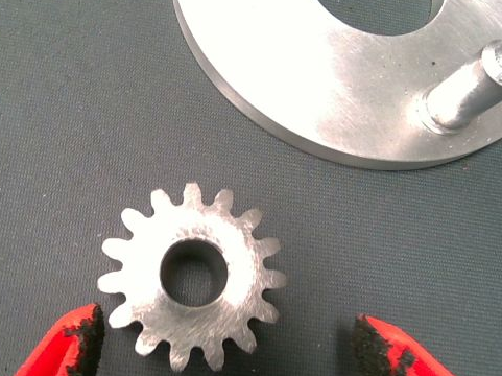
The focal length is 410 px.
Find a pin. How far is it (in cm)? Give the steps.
Location: (468, 89)
Endpoints: (459, 68), (491, 107)
Size in the image = √((491 − 459)² + (107 − 68)²) = 50 px
Real size ≈ 1.3 cm
Distance = focal length × real size / size in the image = 410 × 1.3 / 50 = 10.7 cm
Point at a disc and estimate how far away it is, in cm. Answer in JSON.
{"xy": [310, 74], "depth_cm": 12.2}
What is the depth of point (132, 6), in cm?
13.0
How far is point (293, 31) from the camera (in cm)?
12.5
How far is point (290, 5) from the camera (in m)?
0.126
